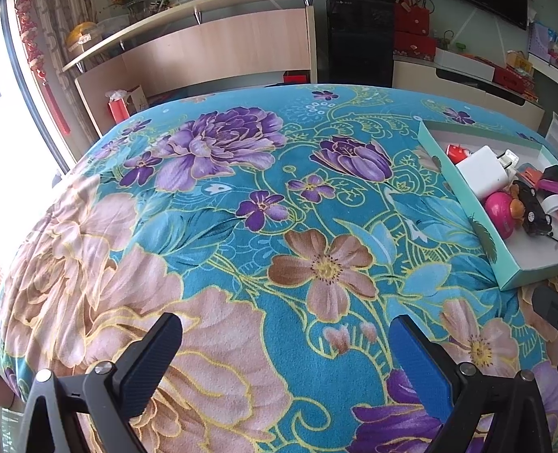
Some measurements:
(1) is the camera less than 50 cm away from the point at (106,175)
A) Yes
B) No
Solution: A
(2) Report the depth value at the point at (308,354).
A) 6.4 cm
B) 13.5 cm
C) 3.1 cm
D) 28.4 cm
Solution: B
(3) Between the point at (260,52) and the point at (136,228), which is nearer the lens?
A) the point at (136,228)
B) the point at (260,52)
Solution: A
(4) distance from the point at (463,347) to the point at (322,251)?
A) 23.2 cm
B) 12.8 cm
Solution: B
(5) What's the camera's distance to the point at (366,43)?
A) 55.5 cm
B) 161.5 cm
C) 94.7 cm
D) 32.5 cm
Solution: C
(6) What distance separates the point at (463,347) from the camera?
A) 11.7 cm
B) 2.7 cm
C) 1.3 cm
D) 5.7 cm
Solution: A
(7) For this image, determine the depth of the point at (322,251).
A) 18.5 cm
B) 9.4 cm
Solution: A
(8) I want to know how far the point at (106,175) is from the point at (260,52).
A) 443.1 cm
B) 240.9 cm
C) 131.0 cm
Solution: C
